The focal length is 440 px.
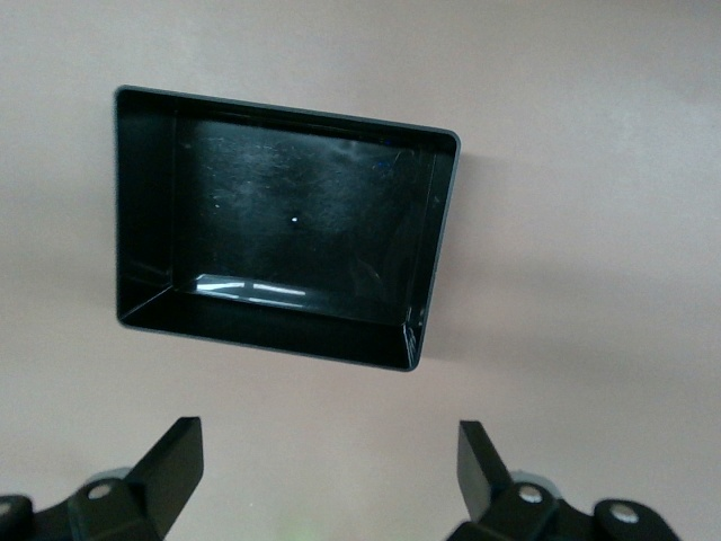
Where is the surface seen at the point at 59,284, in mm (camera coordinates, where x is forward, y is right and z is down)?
(553, -389, 16)

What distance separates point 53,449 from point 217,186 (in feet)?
1.506

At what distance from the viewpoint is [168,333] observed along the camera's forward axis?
17.80 inches

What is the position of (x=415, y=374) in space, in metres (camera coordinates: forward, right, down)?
(0.561, 0.067, 0.132)

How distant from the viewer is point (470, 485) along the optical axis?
0.424ft

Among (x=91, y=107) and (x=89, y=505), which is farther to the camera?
(x=91, y=107)

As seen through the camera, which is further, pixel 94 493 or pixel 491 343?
pixel 491 343

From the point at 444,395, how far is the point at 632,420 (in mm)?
247

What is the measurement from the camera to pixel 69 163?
51.3 centimetres

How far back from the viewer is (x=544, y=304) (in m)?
0.527

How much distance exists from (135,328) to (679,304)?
62.1 centimetres

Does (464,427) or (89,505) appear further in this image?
(464,427)

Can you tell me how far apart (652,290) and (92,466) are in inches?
30.97

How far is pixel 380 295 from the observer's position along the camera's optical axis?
53.5cm

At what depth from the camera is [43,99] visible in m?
0.494

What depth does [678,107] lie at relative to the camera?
462 millimetres

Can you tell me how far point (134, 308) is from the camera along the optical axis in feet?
1.571

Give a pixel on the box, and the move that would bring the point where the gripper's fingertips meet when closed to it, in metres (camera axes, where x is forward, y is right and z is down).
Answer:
[288, 231], offset (0.356, -0.078, -0.108)
